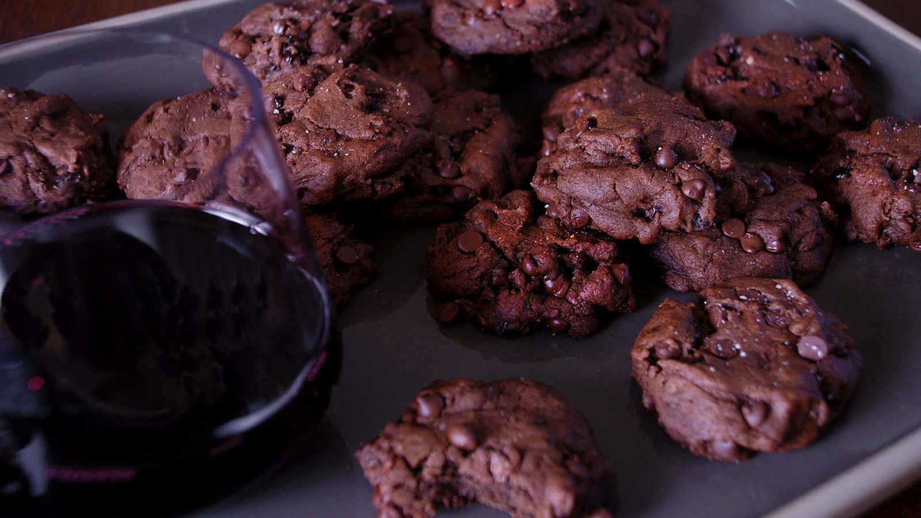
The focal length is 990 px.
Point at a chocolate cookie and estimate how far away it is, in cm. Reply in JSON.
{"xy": [745, 369], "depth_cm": 27.8}
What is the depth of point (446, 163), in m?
0.34
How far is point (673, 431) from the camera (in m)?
0.29
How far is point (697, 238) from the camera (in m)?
0.32
